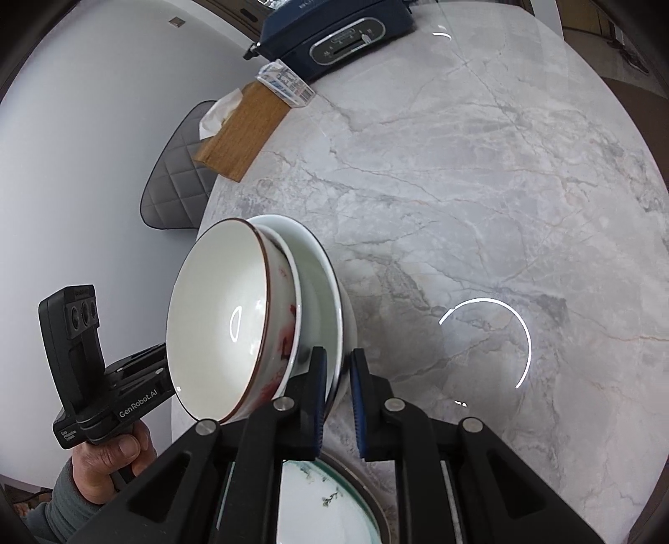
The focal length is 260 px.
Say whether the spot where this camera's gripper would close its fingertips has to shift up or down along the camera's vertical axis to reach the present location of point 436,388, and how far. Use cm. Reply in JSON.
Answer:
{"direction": "down", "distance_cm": 4.3}

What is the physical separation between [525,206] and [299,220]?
0.255 meters

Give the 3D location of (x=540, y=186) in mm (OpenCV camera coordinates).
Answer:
(179, -89, 159)

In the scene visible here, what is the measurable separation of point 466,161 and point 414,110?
111 mm

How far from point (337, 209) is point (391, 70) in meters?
0.270

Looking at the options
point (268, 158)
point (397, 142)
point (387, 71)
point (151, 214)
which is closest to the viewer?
point (397, 142)

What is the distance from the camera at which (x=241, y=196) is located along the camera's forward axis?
1.406 ft

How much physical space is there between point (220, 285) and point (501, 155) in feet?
0.878

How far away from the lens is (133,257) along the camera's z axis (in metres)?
0.749

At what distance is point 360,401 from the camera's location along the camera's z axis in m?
0.082

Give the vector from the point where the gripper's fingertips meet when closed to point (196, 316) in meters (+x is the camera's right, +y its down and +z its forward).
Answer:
(-0.099, -0.016, 0.033)

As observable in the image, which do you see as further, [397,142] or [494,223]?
[397,142]

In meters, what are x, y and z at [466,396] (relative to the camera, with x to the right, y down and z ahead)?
(0.100, 0.083, 0.166)

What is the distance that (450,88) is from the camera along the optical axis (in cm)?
22.8

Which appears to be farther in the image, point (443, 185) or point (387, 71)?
point (387, 71)

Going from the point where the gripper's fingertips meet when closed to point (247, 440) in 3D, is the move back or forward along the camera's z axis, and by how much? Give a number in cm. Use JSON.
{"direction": "back", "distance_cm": 7.0}

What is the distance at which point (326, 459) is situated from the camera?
7.88 inches

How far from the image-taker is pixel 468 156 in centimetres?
20.4

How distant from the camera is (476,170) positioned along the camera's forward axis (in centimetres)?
19.8

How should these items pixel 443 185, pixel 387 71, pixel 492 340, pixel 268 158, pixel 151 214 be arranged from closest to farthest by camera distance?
pixel 492 340
pixel 443 185
pixel 387 71
pixel 268 158
pixel 151 214

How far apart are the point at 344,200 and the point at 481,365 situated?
220 mm

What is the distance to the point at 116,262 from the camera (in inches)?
27.00

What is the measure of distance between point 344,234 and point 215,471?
9.69 inches

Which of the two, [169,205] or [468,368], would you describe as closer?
[468,368]

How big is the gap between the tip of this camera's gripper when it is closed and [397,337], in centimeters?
9.7

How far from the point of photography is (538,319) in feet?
0.482

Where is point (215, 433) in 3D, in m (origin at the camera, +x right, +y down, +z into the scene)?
(-0.036, 0.043, 0.062)
